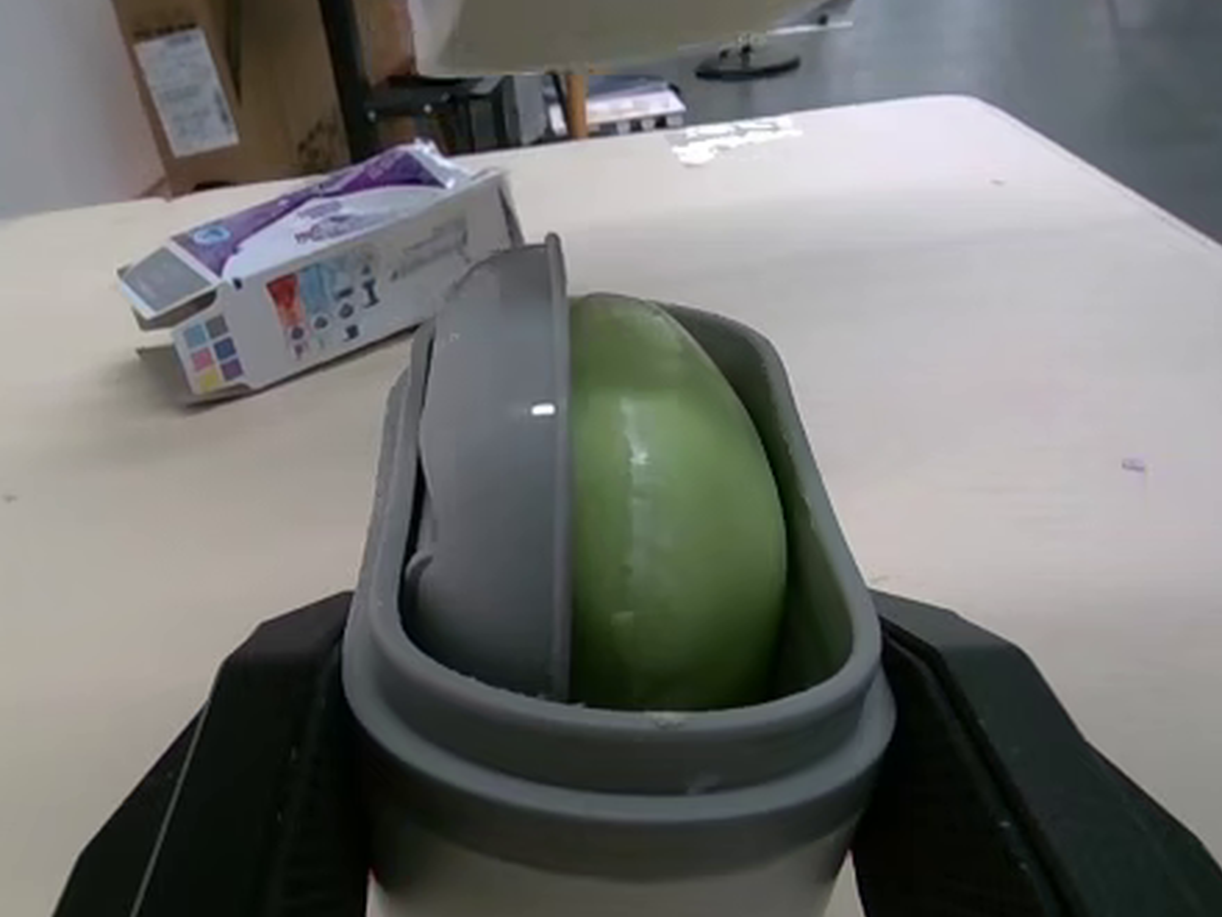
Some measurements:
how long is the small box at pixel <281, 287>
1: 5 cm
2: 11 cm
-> 2: 11 cm
